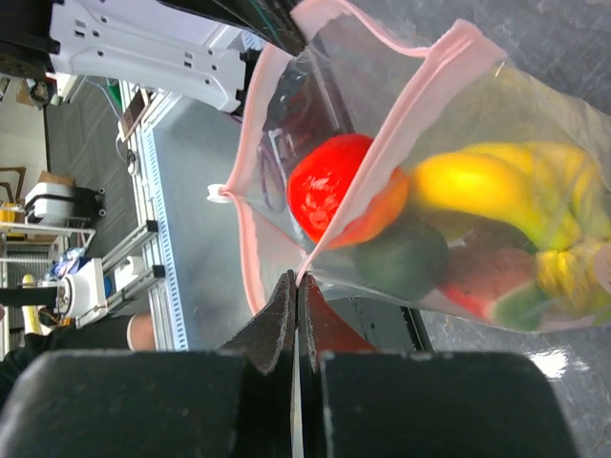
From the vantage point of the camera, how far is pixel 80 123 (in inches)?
133.88

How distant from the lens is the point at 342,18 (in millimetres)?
176

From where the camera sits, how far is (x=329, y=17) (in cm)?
17.1

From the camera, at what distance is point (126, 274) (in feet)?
2.95

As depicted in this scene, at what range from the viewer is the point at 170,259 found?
800 millimetres

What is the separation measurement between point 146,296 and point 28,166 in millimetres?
4419

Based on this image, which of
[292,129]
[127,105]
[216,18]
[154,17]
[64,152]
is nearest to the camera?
[216,18]

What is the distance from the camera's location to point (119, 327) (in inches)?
35.09

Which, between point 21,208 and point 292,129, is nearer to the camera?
point 292,129

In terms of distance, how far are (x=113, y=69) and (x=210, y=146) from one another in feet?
1.14

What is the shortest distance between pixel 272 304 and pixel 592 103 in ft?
1.30

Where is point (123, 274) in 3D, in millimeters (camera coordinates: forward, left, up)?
(914, 444, -110)

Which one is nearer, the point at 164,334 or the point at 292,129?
the point at 292,129

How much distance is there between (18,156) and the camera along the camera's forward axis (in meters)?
4.28

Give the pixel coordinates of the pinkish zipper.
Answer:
(387,143)

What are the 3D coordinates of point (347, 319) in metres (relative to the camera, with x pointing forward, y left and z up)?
(0.505, -0.058, -0.121)

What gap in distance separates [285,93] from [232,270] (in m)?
0.49

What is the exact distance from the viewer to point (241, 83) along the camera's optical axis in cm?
44.4
